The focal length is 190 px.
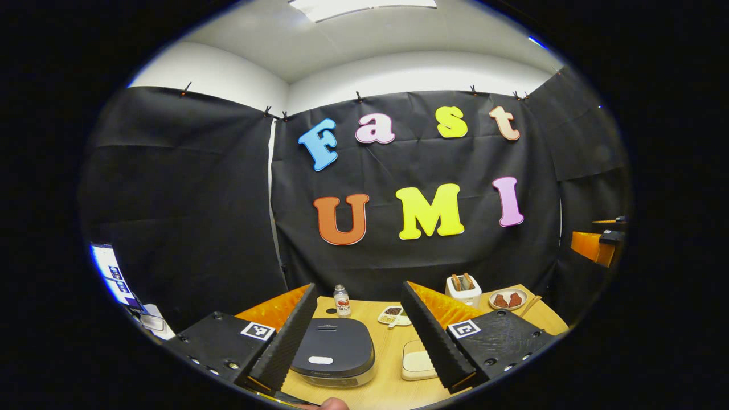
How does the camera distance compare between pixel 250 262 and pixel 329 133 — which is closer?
pixel 250 262

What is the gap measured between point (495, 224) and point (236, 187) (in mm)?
1425

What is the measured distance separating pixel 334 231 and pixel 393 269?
0.390m

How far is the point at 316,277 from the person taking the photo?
37.30 inches

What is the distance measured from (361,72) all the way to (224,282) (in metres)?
2.103

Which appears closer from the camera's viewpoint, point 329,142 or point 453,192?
point 453,192

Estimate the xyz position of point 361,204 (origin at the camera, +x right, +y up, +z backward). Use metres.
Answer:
(-0.005, 0.010, -0.956)

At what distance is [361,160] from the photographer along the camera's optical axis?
38.45 inches

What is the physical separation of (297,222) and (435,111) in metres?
1.143

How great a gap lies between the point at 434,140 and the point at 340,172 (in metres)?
0.575

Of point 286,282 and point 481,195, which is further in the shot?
point 286,282

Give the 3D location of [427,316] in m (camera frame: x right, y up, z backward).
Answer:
(0.039, -0.075, -0.085)

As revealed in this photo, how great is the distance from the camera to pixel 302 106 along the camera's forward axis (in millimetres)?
1312

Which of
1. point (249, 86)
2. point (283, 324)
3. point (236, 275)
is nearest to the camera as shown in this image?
point (283, 324)

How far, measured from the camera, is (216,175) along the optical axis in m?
0.725

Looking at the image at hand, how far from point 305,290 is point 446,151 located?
100.3 centimetres

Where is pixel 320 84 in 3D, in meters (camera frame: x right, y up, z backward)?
(-0.397, 1.308, -1.321)

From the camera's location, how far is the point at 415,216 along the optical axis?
89.4 cm

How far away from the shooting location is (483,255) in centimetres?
76.4

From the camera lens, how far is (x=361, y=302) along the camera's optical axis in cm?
77.8

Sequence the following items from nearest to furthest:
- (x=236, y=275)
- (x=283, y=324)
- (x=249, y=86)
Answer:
(x=283, y=324) → (x=236, y=275) → (x=249, y=86)

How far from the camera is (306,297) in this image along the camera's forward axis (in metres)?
0.115

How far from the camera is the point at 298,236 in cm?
98.8
